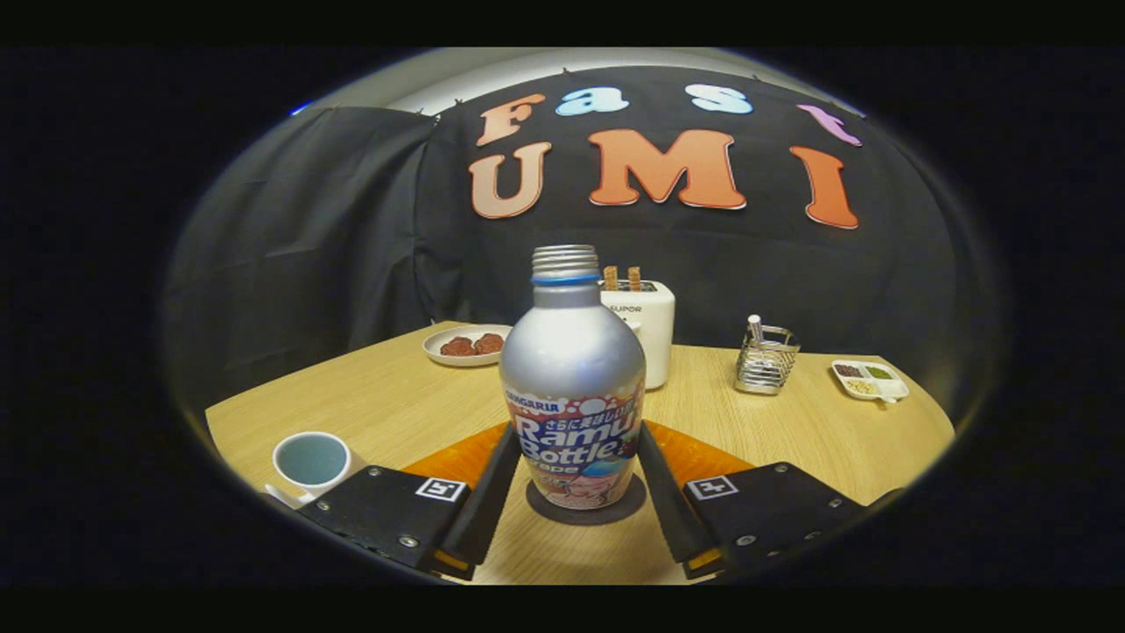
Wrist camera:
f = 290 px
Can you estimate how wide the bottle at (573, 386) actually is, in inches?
2.3

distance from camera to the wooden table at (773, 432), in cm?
26.2

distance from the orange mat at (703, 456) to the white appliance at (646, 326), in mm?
275

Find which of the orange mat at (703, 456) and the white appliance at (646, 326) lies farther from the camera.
white appliance

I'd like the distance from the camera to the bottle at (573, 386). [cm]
10.2

